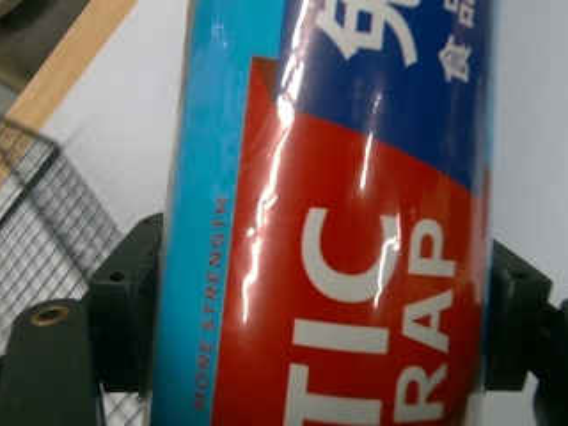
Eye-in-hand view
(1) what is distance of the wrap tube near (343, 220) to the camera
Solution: Around 58 mm
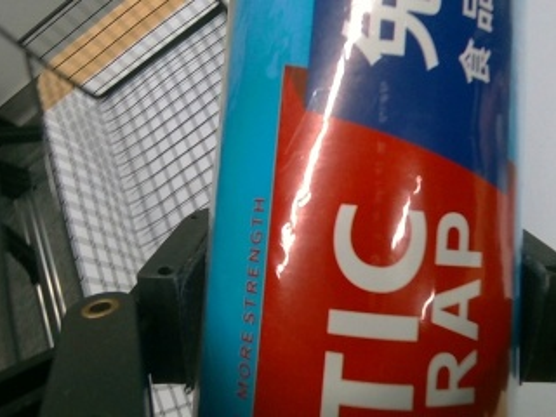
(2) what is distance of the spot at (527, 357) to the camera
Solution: Around 72 mm
